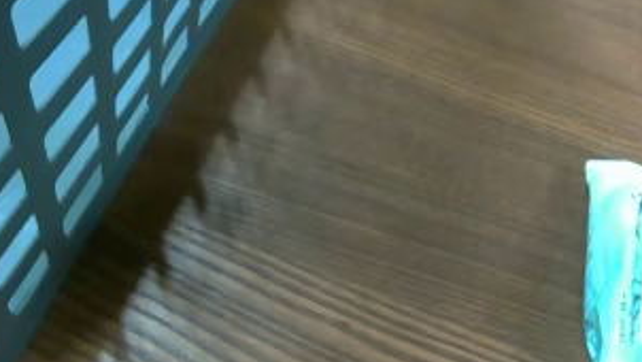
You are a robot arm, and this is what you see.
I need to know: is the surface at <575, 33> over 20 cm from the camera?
Yes

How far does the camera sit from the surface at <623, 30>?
39.4 cm

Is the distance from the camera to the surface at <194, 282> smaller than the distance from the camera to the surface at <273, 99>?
Yes

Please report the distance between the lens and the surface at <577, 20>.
39.5 cm

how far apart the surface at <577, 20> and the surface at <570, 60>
3.5 cm

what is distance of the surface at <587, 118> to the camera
35.2 cm

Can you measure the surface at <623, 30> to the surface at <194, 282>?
28.4 cm

